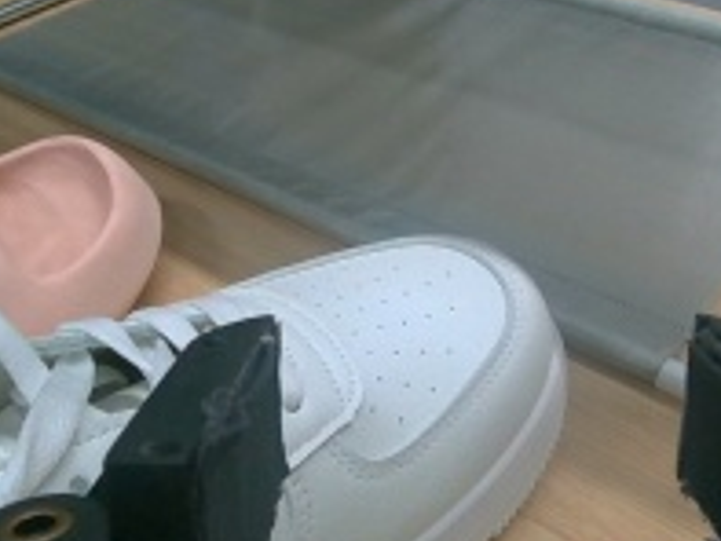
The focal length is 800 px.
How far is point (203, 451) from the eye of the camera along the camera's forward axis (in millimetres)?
70

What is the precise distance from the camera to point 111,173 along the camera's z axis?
30.0 centimetres

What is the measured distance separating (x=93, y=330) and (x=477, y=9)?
1.202ft

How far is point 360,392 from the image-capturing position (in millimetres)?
183

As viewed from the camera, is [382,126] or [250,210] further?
[382,126]

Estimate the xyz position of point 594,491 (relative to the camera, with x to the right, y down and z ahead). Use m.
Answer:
(0.069, 0.066, 0.228)

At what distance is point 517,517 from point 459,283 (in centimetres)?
7.1

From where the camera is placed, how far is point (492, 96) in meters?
0.400

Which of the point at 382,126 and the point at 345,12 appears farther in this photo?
the point at 345,12

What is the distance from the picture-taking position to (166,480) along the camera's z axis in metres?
0.068

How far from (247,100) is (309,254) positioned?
127 mm

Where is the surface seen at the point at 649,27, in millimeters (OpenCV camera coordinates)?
(163, -136, 446)

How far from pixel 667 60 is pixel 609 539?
289 mm

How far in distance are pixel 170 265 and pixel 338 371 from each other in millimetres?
158

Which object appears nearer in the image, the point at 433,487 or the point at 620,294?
the point at 433,487

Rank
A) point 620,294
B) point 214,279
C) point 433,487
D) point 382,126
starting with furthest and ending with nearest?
point 382,126
point 214,279
point 620,294
point 433,487

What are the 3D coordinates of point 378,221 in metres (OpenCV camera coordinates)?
(0.008, -0.020, 0.331)

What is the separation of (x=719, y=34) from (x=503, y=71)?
12.3 cm

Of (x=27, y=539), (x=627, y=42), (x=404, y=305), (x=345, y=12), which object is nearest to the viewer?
(x=27, y=539)

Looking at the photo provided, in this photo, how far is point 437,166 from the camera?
14.07 inches

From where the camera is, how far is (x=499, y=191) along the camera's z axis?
0.340 meters

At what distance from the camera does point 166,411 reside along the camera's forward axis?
7.8 centimetres

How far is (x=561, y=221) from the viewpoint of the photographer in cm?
32.2
